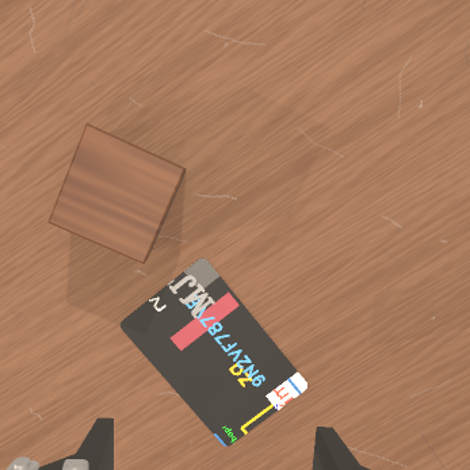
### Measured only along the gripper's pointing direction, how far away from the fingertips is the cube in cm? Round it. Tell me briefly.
Something like 3 cm.

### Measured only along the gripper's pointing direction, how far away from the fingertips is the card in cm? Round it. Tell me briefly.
Something like 7 cm.

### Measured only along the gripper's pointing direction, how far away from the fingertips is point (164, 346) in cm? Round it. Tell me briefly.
Something like 7 cm.

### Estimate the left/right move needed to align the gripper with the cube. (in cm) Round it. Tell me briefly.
4 cm to the left, approximately.

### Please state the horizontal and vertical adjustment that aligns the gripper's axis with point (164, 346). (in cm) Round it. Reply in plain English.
2 cm to the left and 1 cm up in the gripper frame.

